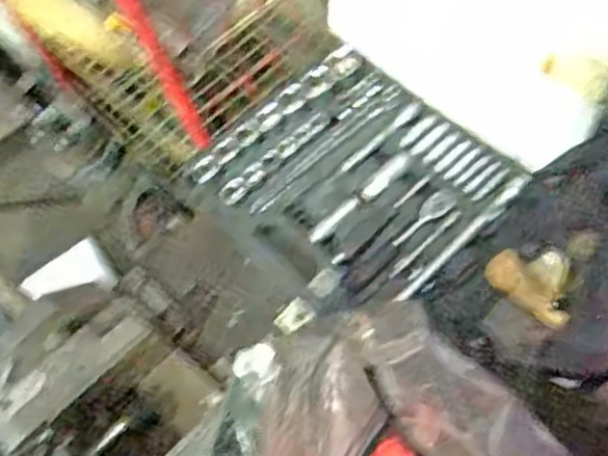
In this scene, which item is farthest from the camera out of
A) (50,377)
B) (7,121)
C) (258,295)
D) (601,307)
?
(7,121)

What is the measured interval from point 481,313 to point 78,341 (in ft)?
1.361

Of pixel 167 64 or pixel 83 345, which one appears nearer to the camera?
pixel 83 345

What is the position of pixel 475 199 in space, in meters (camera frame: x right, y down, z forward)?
(0.195, -0.032, 0.839)

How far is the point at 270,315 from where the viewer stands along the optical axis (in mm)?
870

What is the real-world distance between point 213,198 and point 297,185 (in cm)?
9.8

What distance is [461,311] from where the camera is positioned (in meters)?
0.802

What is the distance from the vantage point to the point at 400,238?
2.764 ft

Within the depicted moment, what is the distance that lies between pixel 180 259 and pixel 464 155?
348mm

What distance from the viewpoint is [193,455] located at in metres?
0.687

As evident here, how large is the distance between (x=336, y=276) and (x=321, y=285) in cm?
2.1

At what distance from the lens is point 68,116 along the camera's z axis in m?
1.612

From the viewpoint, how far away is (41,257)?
1.681 m

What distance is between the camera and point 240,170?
919 mm

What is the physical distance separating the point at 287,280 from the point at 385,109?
0.243 m

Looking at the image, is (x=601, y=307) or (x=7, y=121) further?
(x=7, y=121)

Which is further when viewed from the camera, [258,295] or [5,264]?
[5,264]

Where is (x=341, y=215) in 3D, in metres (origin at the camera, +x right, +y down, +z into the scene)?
(0.045, -0.015, 0.871)

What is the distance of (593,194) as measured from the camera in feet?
2.140

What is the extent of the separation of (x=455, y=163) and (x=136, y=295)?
0.388m

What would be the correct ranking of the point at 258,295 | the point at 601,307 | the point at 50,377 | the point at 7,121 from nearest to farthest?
the point at 601,307 → the point at 50,377 → the point at 258,295 → the point at 7,121

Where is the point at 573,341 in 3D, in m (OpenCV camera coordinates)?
(0.251, 0.106, 0.687)

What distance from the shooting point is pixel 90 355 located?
79.0 cm
